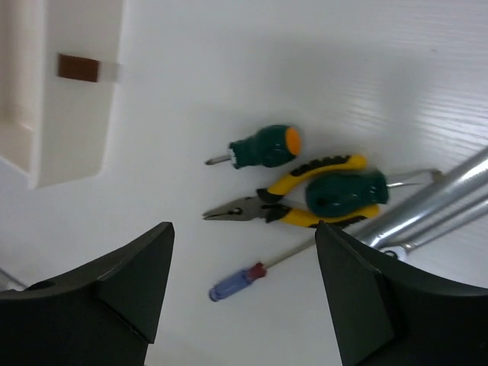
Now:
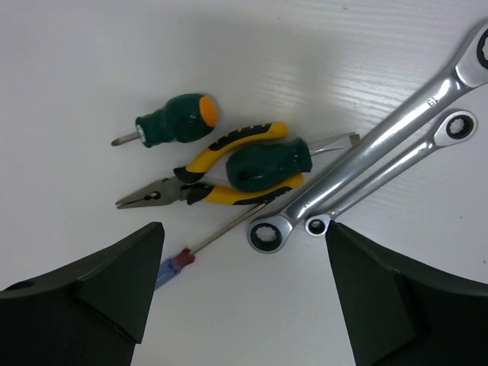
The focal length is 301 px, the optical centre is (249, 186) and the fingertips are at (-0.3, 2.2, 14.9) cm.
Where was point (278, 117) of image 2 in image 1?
[360, 149]
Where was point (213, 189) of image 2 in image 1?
[291, 211]
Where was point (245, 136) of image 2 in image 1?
[325, 166]
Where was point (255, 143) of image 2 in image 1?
[334, 173]
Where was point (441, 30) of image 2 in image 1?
out of view
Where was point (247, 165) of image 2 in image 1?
[325, 192]
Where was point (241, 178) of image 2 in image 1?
[318, 203]
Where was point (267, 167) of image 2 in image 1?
[344, 195]
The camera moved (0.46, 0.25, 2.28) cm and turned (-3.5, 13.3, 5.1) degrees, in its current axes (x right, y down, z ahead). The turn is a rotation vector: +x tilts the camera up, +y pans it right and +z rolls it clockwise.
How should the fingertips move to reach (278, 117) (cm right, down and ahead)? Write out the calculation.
Same point in image 1: (360, 149)
Lens distortion: small
With the camera's turn undone = (360, 149) rotated by (3.5, -13.3, -5.1) degrees = (282, 126)
Disparity in y = 126 - 117 = 9 px, too small to triangulate
Depth by eye ~ 22.1 cm
Right of the camera = (x - centre x) * depth / focal length = (278 - 249) * 22.1 / 301 = 2.1 cm
Down from the camera = (y - centre y) * depth / focal length = (117 - 186) * 22.1 / 301 = -5.1 cm
From the fingertips = (right, down, depth) - fingertips = (2.1, -5.1, 22.1) - (-0.3, 2.2, 14.9) = (2.4, -7.3, 7.2) cm
Is that point where the fingertips would close? no
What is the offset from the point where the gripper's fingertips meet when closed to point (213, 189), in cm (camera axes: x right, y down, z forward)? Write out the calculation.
Same point in image 1: (291, 211)
Lens distortion: small
With the camera's turn undone = (291, 211) rotated by (3.5, -13.3, -5.1) degrees = (222, 192)
Disparity in x = 222 - 213 = 9 px, too small to triangulate
Depth by eye ~ 23.9 cm
Right of the camera = (x - centre x) * depth / focal length = (213 - 249) * 23.9 / 301 = -2.9 cm
Down from the camera = (y - centre y) * depth / focal length = (189 - 186) * 23.9 / 301 = 0.2 cm
From the fingertips = (right, down, depth) - fingertips = (-2.9, 0.2, 23.9) - (-0.3, 2.2, 14.9) = (-2.6, -2.0, 9.0) cm
Is that point where the fingertips would close? no
